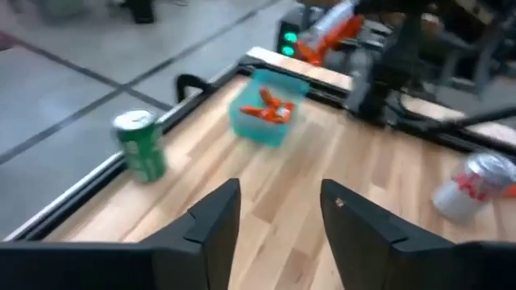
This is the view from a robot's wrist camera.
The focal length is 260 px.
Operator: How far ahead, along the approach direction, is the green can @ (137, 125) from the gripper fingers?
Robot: About 26.6 centimeters
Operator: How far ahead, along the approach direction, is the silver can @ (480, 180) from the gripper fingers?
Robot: About 25.6 centimeters
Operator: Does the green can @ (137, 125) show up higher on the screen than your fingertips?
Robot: Yes
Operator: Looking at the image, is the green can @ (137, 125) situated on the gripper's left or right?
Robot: Left
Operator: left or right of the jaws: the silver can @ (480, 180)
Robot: Right
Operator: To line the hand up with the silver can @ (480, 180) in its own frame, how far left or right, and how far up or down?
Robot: 32.5 centimeters to the right and 12.6 centimeters down
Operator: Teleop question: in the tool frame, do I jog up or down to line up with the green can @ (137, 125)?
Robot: Down
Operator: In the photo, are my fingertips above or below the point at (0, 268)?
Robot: Above
